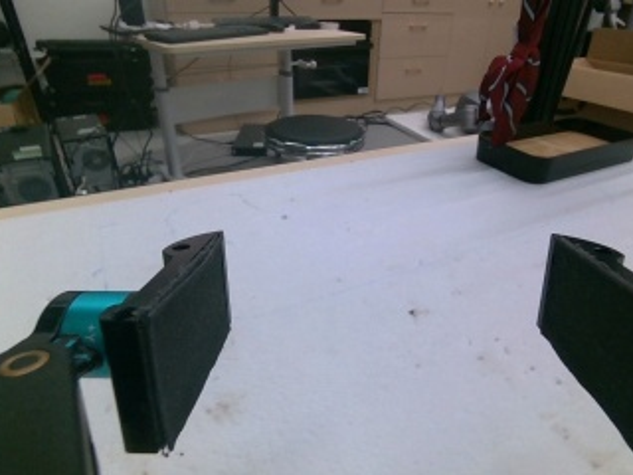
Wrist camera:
depth reading for pixel (200, 418) (centimetres):
20.8
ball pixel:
Not found
pixel (380, 452) or the tray at (554, 157) farther away:
tray at (554, 157)
